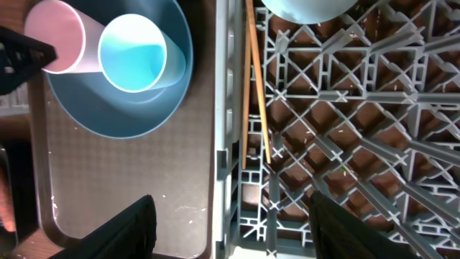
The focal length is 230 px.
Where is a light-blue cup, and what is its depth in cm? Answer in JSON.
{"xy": [141, 57], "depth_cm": 29.5}
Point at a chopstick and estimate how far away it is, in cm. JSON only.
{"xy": [251, 17], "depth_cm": 26.5}
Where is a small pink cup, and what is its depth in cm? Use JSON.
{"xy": [60, 26], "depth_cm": 25.1}
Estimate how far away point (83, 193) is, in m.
0.377
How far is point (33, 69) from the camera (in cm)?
24.0
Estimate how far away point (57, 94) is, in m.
0.302
